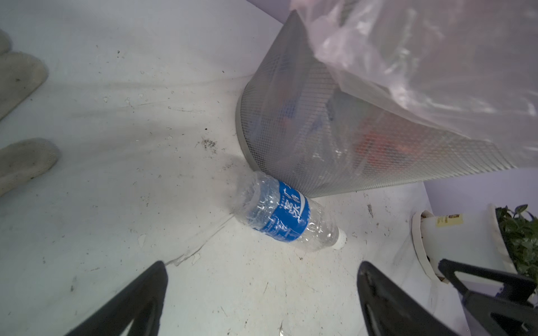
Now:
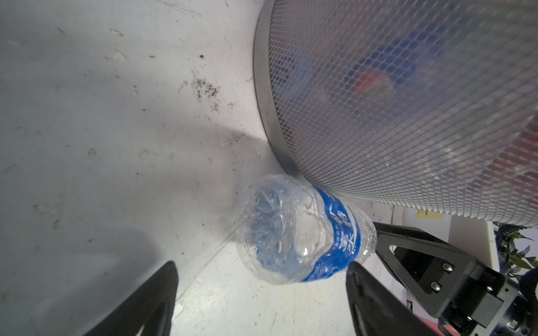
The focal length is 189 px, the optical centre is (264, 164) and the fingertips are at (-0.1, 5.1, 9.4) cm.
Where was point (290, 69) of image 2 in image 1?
[250, 126]
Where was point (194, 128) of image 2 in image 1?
[204, 163]
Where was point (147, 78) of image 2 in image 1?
[181, 143]
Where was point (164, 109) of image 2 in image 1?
[188, 156]
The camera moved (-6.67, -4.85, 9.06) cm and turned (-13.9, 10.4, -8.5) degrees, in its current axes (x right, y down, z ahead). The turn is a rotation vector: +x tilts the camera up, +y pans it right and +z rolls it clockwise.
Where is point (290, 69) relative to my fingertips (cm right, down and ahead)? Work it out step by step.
In image 1: (250, 126)
Lens distortion: small
With the camera's turn undone = (250, 126) rotated by (13.9, -10.4, 8.5) degrees = (222, 68)
Parallax in x = 222 - 290 = -68 px
Pixels from centre = 222 - 264 = -42 px
Depth = (focal length · move right - pixels from centre · move ahead) / parallax = (189 · (-6.67) - (-42) · 9.06) / (-68) = (-1260.63 - (-380.52)) / (-68) = -880.11 / (-68) = 12.9 cm
Right of the camera ≈ 1.8 cm
Down from the camera ≈ -6.1 cm
From the fingertips = (right, down, depth) - fingertips = (1.8, -6.1, 12.9) - (-0.1, 5.1, 9.4) = (1.9, -11.2, 3.5) cm
Between the fingers? no
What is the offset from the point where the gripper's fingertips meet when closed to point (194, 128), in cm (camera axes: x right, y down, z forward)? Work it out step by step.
In image 1: (204, 163)
Lens distortion: small
With the camera's turn undone = (204, 163) rotated by (13.9, -10.4, 8.5) degrees = (165, 101)
Parallax in x = 165 - 194 = -29 px
Pixels from centre = 165 - 264 = -99 px
Depth = (focal length · move right - pixels from centre · move ahead) / parallax = (189 · (-6.67) - (-99) · 9.06) / (-29) = (-1260.63 - (-896.94)) / (-29) = -363.69 / (-29) = 12.5 cm
Right of the camera ≈ -4.6 cm
Down from the camera ≈ -2.2 cm
From the fingertips = (right, down, depth) - fingertips = (-4.6, -2.2, 12.5) - (-0.1, 5.1, 9.4) = (-4.5, -7.3, 3.1) cm
Between the fingers? no
